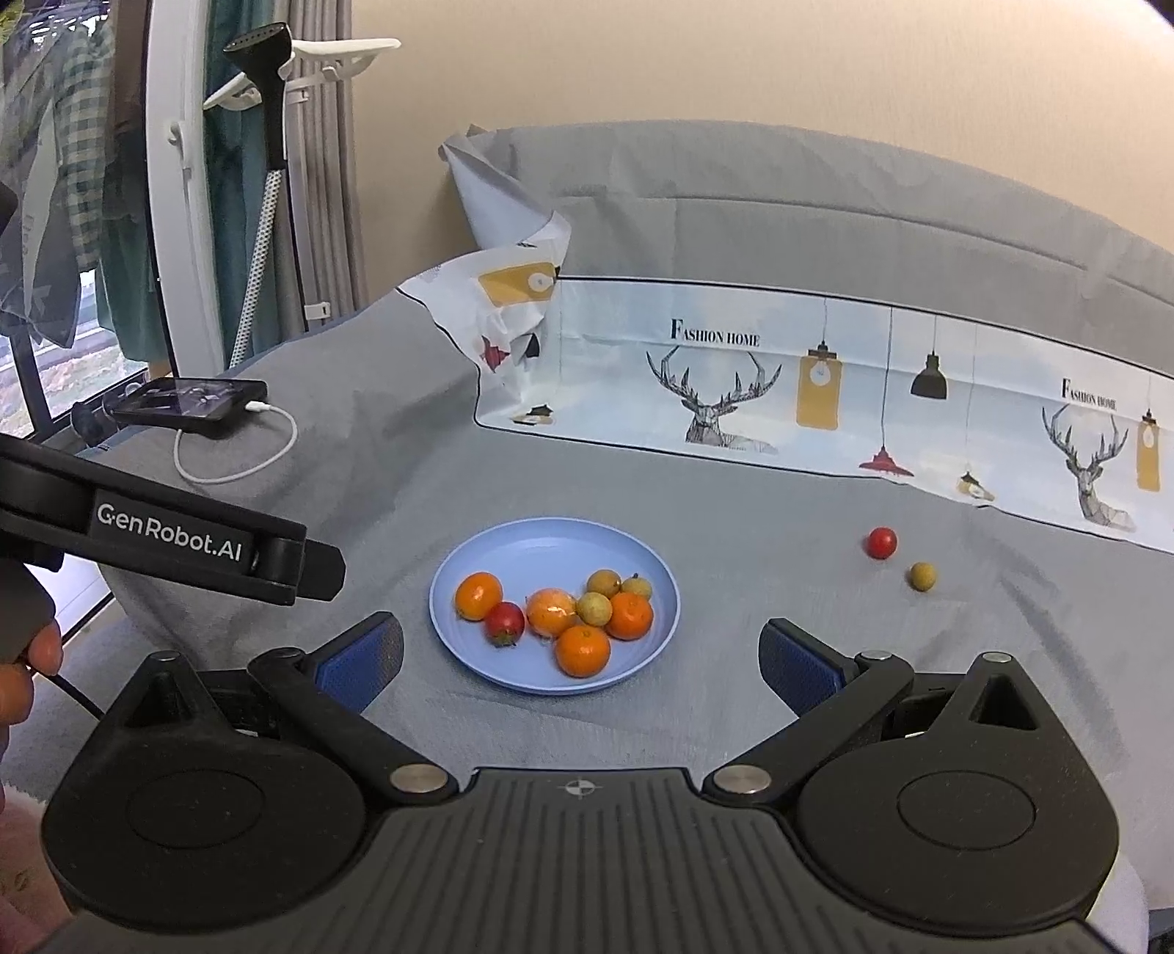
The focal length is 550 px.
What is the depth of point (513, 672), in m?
0.378
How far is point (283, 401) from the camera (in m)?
0.426
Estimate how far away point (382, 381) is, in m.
0.526
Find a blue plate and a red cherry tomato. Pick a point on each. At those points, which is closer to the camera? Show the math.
Blue plate: at (544, 551), depth ≈ 49.0 cm
Red cherry tomato: at (507, 621), depth ≈ 39.4 cm
Compare the depths: 39.4 < 49.0
Closer: red cherry tomato
